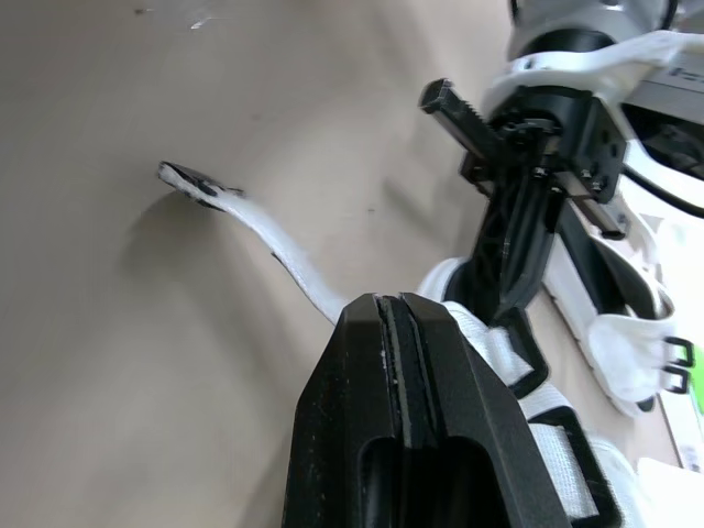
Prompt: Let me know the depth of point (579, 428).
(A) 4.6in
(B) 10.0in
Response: A

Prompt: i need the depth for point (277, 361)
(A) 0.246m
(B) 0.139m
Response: B

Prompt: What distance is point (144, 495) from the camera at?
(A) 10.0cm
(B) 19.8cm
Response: A

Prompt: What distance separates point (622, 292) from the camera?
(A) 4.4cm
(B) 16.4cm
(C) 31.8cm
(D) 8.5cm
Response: C

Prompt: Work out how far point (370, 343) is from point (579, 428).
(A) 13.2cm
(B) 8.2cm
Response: B

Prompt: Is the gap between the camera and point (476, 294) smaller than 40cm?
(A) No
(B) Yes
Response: B

